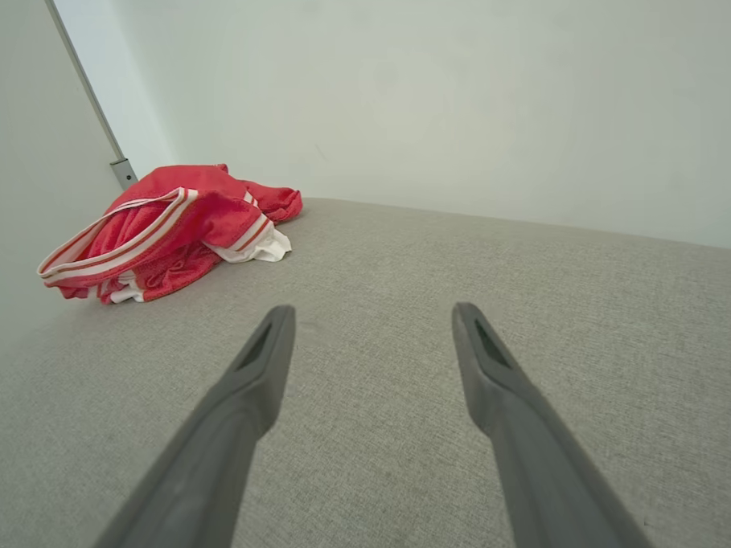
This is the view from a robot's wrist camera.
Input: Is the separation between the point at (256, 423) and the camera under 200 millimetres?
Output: yep
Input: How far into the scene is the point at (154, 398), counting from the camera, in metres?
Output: 0.289 metres
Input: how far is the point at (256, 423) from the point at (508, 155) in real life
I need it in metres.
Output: 0.596 metres
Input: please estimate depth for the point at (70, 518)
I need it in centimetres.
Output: 22.9 centimetres
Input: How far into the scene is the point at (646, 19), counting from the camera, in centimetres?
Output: 42.3 centimetres
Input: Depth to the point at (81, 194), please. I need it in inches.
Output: 41.5 inches
